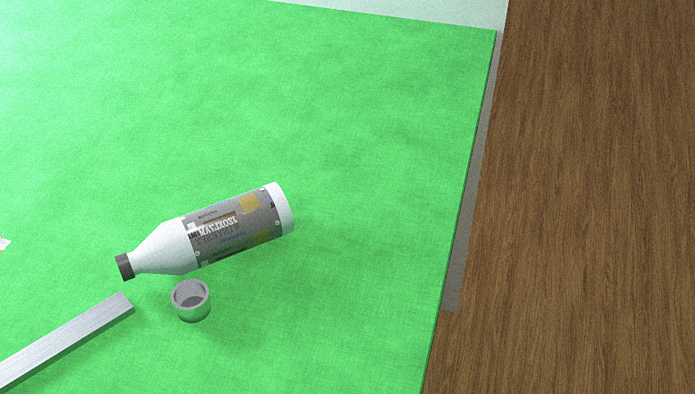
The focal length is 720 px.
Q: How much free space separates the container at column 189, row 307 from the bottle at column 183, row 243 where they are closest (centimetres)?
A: 1.4
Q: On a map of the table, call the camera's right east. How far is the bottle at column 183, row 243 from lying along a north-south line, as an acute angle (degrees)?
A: 64
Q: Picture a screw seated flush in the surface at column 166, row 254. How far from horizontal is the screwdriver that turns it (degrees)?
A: 36
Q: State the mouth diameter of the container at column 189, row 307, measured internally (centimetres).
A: 3.4
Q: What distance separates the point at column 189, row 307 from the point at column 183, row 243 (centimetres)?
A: 7.1
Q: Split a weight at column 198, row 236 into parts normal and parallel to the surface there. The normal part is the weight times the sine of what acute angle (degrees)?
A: 53
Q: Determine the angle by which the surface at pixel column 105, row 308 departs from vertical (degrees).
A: 90
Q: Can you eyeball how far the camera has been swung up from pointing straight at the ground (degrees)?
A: 43
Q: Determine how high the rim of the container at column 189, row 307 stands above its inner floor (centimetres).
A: 2.5
